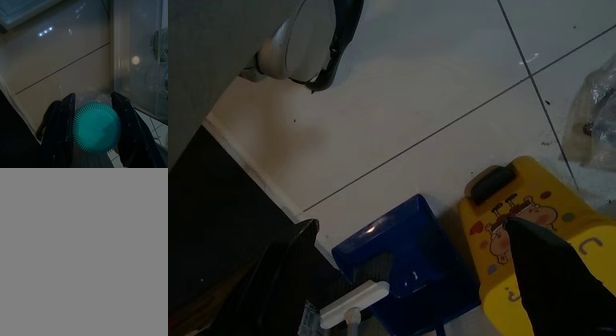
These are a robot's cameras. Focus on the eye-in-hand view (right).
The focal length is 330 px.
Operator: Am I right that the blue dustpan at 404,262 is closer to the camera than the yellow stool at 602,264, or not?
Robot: No.
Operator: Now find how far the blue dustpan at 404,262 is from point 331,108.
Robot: 41.2 centimetres.
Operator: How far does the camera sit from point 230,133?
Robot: 66.9 centimetres.
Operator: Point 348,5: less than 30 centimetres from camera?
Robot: No.
